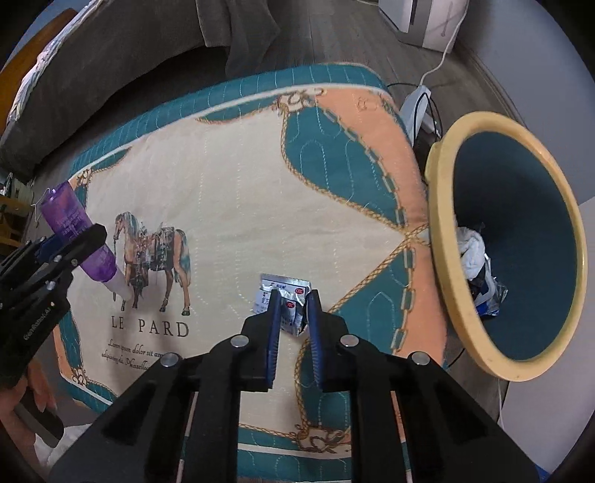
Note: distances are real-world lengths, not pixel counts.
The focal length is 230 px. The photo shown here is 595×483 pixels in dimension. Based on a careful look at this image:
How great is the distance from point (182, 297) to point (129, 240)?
0.096 m

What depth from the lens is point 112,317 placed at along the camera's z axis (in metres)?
0.180

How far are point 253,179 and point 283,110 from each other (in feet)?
0.257

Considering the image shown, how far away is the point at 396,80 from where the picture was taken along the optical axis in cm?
48.1

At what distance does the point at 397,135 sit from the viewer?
174mm

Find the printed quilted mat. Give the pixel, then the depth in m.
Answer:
[238,208], 0.183 m

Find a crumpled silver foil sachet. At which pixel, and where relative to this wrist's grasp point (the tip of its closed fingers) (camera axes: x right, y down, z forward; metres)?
(285, 297), offset (-0.006, -0.008, -0.010)

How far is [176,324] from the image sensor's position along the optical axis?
6.68 inches

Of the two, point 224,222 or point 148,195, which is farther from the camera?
point 148,195

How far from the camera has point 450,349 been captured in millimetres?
322

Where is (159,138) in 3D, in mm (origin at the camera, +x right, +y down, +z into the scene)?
(-159, -124, 214)

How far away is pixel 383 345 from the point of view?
13.7 cm

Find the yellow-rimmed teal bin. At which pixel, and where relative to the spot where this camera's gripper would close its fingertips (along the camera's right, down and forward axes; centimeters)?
(446,238), offset (9.7, -4.0, -0.6)

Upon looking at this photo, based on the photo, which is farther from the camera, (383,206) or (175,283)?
(175,283)

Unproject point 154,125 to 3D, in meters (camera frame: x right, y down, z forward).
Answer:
(-0.174, -0.147, 0.217)

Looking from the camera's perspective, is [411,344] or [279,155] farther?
[279,155]

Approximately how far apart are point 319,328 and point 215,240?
0.125 metres

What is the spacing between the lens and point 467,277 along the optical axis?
0.252m

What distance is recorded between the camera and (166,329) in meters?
0.170

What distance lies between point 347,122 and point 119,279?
9.81 inches
